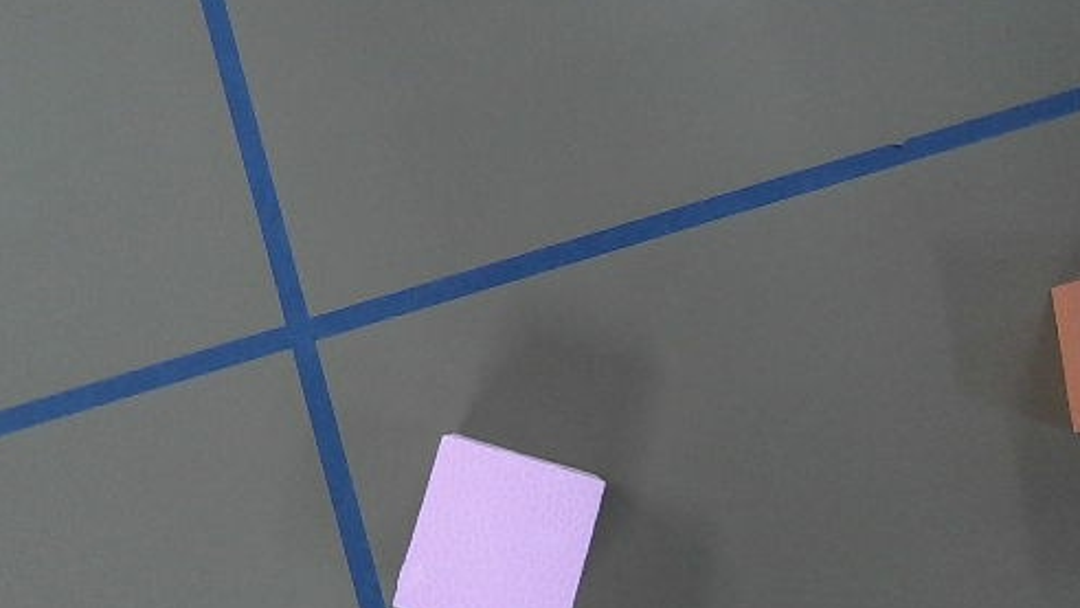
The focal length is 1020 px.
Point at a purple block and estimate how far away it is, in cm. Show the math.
Pixel: (503, 532)
Opposite edges: (419, 519), (580, 568)
Apparent size = √((580 − 419)² + (568 − 519)²) = 168 px
Physical size ≈ 5.8 cm
Depth = focal length × physical size ÷ apparent size = 1020 × 5.8 ÷ 168 = 35.2 cm
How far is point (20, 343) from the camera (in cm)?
42.8
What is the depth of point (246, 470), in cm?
42.0
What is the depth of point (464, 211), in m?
0.438
